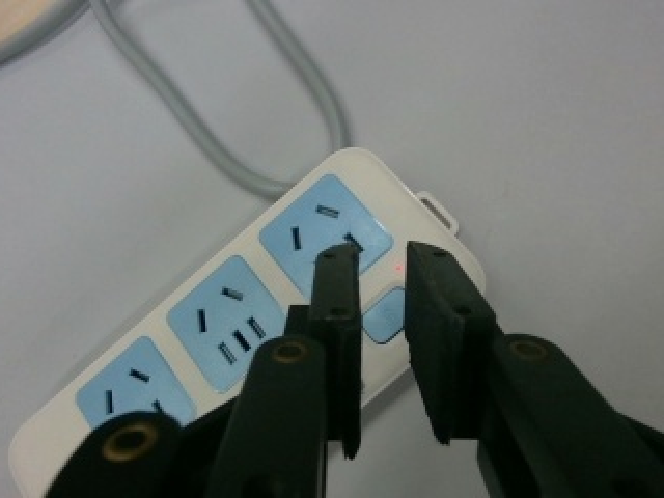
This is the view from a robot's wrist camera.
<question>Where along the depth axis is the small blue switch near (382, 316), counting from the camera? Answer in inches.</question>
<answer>About 5.5 inches.</answer>
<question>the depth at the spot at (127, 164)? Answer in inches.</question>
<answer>About 8.2 inches.</answer>
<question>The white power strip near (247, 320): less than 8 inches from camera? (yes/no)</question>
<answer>Yes.</answer>
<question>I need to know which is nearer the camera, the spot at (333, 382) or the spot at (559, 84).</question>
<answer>The spot at (333, 382).</answer>
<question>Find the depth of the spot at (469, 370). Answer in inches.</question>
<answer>About 2.9 inches.</answer>
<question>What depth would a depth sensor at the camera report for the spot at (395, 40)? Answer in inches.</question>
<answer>About 7.6 inches.</answer>
